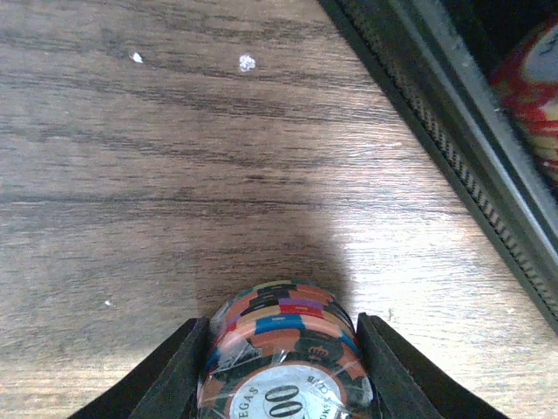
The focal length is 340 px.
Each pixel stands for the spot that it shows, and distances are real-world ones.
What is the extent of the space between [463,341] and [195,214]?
96mm

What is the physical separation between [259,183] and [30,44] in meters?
0.058

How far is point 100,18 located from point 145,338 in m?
0.082

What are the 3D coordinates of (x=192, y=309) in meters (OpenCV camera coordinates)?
(-0.026, 0.028, 0.097)

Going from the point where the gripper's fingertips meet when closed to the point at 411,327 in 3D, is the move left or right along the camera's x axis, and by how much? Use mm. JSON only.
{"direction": "right", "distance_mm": 41}

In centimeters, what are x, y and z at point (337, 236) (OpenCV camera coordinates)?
(1.5, 0.7, 9.5)

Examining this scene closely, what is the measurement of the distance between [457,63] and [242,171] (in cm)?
5.2

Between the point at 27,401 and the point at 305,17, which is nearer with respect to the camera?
the point at 305,17

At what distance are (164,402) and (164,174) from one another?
50mm

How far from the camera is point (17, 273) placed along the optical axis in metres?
0.088

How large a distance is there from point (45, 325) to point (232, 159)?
7.0cm

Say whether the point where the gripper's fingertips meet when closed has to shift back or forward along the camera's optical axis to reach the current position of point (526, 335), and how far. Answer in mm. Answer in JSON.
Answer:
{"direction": "forward", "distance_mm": 20}

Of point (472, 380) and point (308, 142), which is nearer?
point (308, 142)

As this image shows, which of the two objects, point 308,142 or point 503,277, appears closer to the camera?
point 308,142

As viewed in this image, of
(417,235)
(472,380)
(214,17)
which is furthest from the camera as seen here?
(472,380)

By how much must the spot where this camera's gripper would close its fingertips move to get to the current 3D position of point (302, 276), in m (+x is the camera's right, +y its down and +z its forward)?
(0.005, -0.017, 0.003)

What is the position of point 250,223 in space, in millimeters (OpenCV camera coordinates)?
(-8, 3, 91)

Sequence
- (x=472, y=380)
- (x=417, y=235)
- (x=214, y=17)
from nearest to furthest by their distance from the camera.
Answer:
(x=214, y=17)
(x=417, y=235)
(x=472, y=380)

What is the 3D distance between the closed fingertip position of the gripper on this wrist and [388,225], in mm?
43

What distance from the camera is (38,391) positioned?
10.0 centimetres

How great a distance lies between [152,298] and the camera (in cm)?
9.5

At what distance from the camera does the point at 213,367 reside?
7.4 centimetres

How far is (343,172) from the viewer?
0.089 m

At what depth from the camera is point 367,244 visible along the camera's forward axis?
0.097 m

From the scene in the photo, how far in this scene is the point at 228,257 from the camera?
0.093m

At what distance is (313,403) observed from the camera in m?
0.073

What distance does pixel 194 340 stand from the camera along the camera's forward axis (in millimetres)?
78
